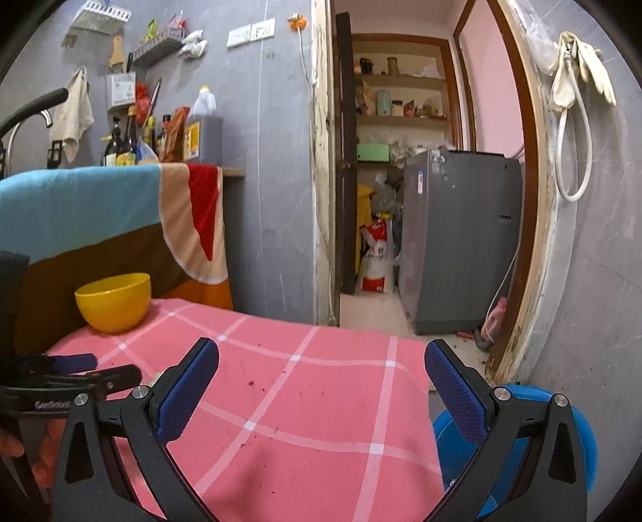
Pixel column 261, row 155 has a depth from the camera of 0.637 meters.
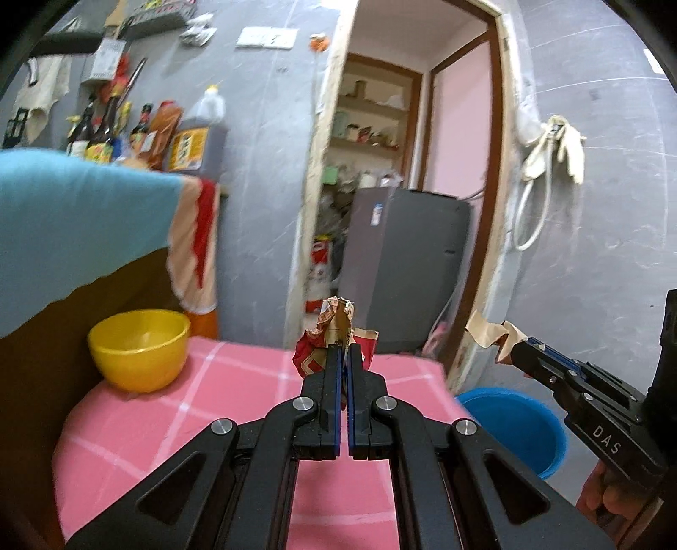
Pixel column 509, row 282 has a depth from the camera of 0.878 meters.
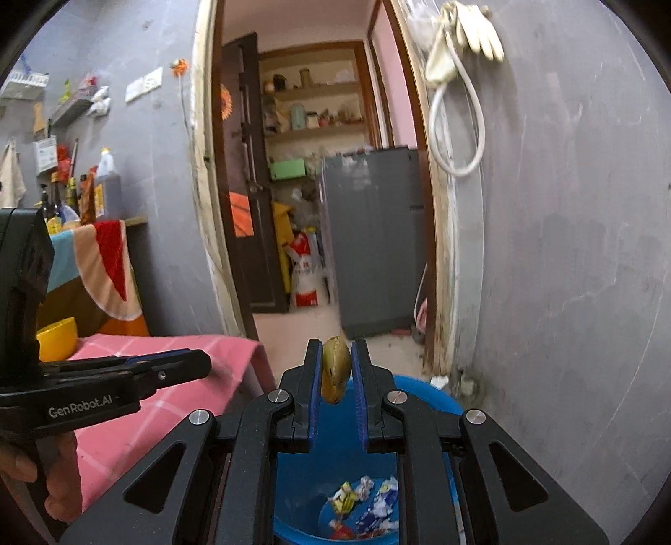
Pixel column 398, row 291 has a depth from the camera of 1.164 meters.
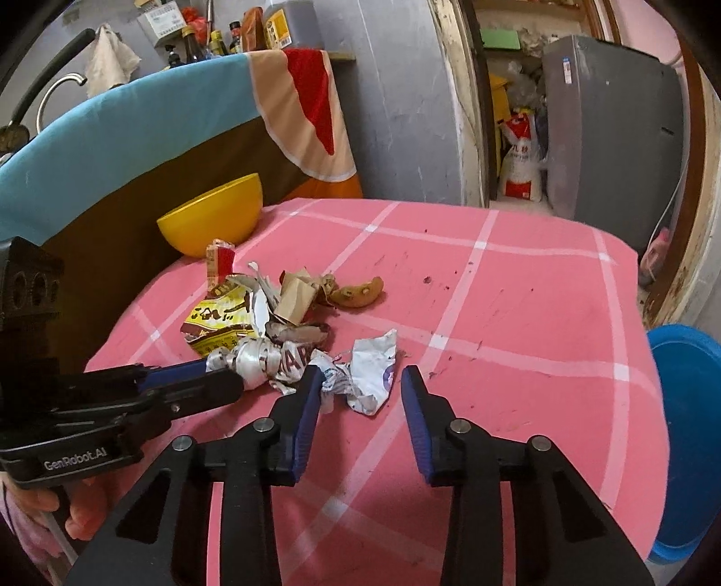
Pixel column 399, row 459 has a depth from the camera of 0.102 meters.
